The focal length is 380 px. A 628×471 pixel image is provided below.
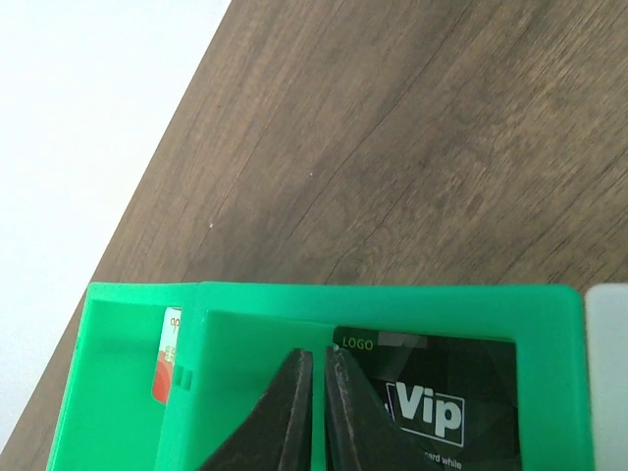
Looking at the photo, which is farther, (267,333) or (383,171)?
(383,171)

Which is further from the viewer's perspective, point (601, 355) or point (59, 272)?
point (59, 272)

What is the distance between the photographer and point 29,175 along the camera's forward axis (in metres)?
0.362

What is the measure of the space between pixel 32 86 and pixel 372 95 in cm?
30.2

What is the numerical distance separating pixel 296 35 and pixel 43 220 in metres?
0.314

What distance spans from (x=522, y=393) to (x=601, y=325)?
0.059 feet

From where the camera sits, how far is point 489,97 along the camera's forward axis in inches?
6.71

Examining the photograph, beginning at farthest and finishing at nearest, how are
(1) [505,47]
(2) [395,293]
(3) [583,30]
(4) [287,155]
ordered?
(4) [287,155]
(1) [505,47]
(3) [583,30]
(2) [395,293]

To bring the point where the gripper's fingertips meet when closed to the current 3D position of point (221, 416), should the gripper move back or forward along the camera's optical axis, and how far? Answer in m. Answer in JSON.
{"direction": "forward", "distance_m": 0.040}

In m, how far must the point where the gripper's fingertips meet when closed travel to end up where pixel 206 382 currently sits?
0.056

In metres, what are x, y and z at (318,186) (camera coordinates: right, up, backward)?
(0.004, 0.029, -0.230)

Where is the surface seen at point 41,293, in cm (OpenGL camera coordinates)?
(-30.6, -6.6, -42.9)

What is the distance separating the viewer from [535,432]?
0.066 m

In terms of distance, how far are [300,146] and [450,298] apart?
0.187 metres

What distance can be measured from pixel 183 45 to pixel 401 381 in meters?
0.372

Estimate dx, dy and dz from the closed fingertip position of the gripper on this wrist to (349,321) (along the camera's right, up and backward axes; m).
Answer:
(0.008, 0.013, -0.002)

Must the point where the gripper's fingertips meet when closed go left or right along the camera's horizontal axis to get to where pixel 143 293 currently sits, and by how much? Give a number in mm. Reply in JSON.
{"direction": "left", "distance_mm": 82}

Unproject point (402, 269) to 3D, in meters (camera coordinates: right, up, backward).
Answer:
(0.042, -0.016, -0.179)

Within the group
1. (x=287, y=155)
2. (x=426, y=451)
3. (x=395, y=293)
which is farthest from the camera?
(x=287, y=155)

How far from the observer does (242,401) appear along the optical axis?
142 mm

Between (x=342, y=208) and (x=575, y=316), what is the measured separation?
0.152 meters

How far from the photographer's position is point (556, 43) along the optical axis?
15.6 cm

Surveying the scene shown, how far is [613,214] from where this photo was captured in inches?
5.12

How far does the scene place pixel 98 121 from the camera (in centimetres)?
36.9

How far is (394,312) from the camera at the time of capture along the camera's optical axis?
8.8 cm

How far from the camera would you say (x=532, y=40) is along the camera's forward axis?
16.3 centimetres
